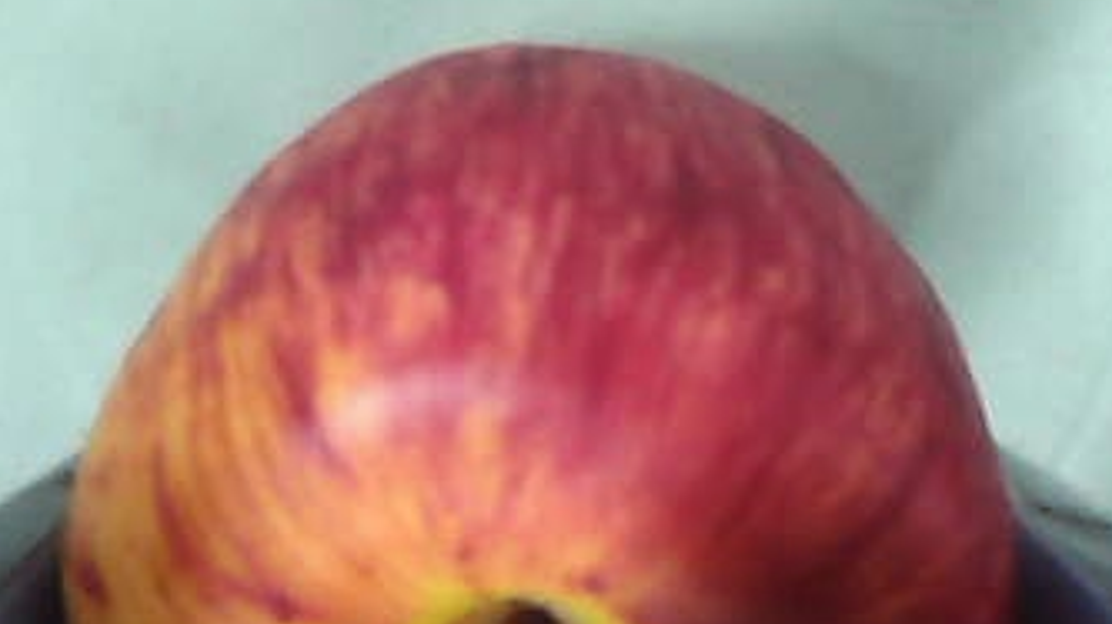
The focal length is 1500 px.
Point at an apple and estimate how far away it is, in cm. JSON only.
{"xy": [542, 502], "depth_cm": 8.7}
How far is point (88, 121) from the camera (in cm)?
17.1
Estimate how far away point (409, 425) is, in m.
0.087
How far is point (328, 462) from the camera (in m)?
0.088
